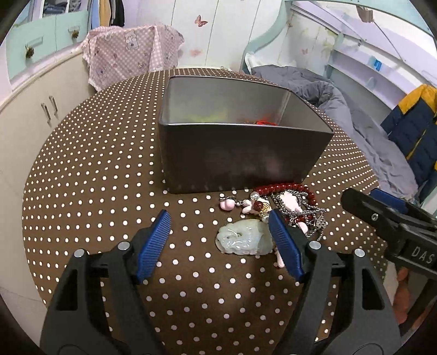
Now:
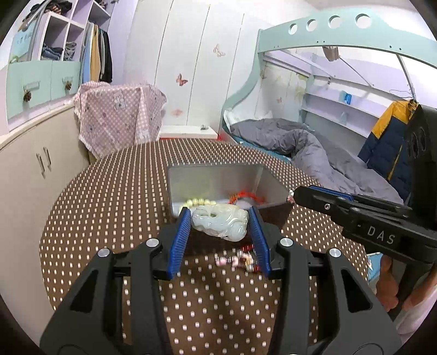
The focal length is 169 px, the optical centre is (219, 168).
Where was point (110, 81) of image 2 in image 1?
[122, 25]
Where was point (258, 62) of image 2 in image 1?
[285, 9]
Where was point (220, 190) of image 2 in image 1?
[235, 115]
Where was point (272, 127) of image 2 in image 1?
[295, 76]
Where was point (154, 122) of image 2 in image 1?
[170, 61]
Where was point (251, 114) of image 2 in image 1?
[274, 60]
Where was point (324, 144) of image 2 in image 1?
[349, 103]
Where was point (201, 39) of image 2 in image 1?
out of view
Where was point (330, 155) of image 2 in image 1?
[354, 115]
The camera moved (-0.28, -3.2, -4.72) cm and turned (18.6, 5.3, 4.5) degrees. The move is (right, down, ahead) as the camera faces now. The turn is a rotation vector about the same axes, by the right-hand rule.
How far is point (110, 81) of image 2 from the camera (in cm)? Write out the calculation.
Match in image 1: (122, 25)
Lens distortion: too large to triangulate
Depth ≈ 114.1 cm
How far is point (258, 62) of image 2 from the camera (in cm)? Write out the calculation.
Match in image 1: (285, 9)
Lens distortion: too large to triangulate
Depth ≈ 157.9 cm
